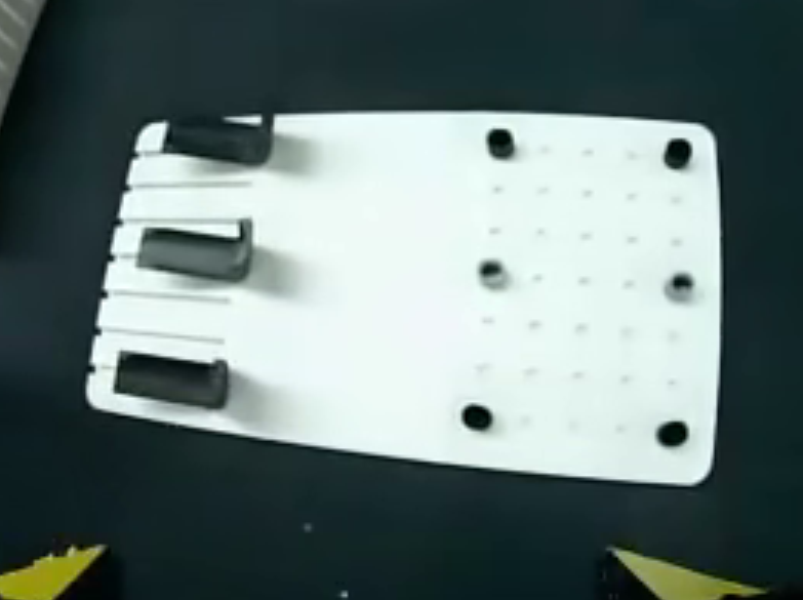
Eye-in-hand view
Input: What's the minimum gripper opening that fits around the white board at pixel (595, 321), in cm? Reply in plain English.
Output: From the image, the width of the white board at pixel (595, 321) is estimated at 15.8 cm.
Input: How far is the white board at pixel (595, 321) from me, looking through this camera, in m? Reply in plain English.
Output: The white board at pixel (595, 321) appears at a camera distance of 0.256 m.
